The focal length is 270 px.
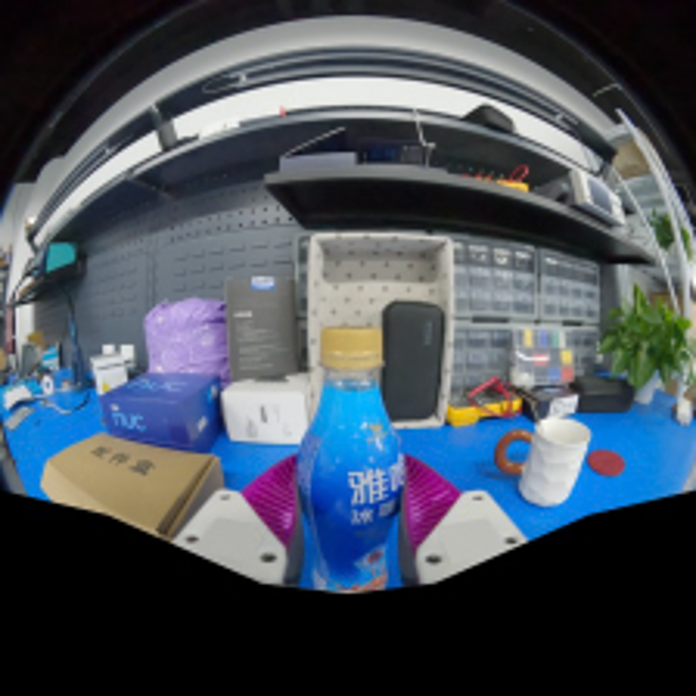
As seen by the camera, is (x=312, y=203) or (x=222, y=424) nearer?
(x=222, y=424)

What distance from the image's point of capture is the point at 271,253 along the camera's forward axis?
686 mm

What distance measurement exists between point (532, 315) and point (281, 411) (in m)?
0.59

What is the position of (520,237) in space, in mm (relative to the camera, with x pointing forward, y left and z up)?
(647, -513, 327)

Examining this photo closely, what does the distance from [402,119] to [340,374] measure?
608 millimetres

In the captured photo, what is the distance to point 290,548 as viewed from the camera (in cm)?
6.7

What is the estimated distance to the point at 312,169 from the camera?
37.3cm

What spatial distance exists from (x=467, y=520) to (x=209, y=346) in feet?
1.75

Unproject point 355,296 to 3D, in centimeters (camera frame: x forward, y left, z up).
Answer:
(52.4, -1.2, 9.7)

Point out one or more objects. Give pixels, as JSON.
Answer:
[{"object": "blue water bottle", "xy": [352, 467]}, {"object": "blue table", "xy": [638, 492]}]

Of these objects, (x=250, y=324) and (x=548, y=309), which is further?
(x=548, y=309)

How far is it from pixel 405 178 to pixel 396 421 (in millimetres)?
428

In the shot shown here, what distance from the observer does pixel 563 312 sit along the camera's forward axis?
53.5 centimetres

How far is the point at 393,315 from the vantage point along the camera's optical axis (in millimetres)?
452

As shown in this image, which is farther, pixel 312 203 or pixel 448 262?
pixel 312 203

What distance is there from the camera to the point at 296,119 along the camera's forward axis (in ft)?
1.43

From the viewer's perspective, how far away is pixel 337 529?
116mm

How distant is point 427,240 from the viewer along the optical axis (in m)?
0.44
